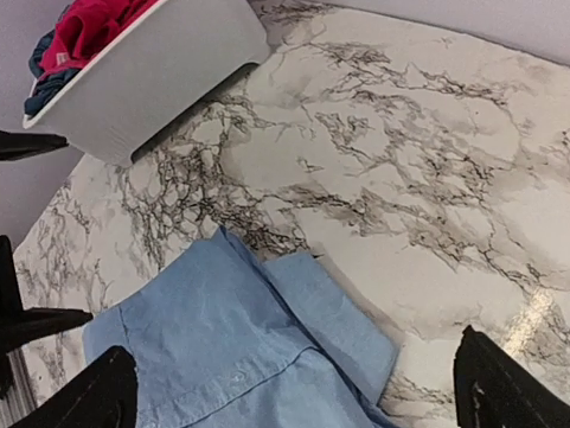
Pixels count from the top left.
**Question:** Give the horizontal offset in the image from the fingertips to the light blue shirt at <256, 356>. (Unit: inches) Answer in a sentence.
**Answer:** With respect to the gripper tips, the lateral displacement of the light blue shirt at <256, 356> is 0.9 in left.

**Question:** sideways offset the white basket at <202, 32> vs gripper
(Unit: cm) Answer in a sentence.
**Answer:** Compared with the fingertips, the white basket at <202, 32> sits off to the side by 9.9 cm left.

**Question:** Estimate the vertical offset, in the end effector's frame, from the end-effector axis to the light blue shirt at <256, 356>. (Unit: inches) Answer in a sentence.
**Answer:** In the tool frame, the vertical correction needed to align with the light blue shirt at <256, 356> is 7.2 in down.

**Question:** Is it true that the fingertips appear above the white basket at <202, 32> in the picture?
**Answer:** No.

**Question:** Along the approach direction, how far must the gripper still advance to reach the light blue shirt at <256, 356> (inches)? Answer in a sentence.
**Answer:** Measured along the approach axis, the fingertips are short of the light blue shirt at <256, 356> by 5.6 in.

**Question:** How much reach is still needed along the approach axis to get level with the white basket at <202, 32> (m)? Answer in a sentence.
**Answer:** In the pointing direction, the distance still to close between the jaws and the white basket at <202, 32> is 0.428 m.

